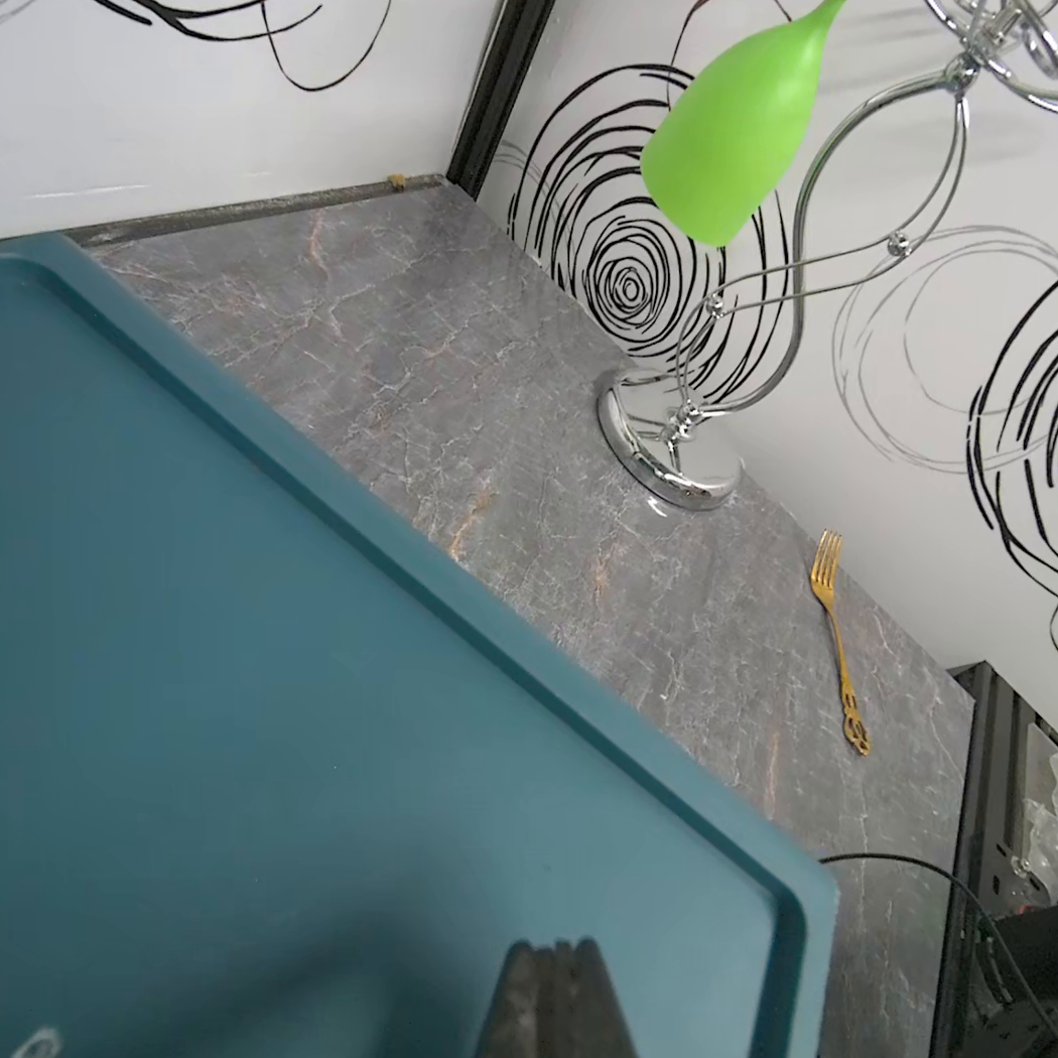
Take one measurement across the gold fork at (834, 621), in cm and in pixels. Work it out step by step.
Real size ≈ 18.9 cm
Endpoints: (823, 534), (851, 745)
Size in pixels = √((851 - 823)² + (745 - 534)²) = 213 px
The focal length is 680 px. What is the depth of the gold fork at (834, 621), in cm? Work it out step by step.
Depth = focal length · real size / size in pixels = 680 · 18.9 / 213 = 60.3 cm
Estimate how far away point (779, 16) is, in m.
0.553
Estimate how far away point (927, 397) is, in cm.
61.8
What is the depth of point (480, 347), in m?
0.567
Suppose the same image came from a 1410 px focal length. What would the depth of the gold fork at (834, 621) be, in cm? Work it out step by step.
Depth = focal length · real size / size in pixels = 1410 · 18.9 / 213 = 125.1 cm
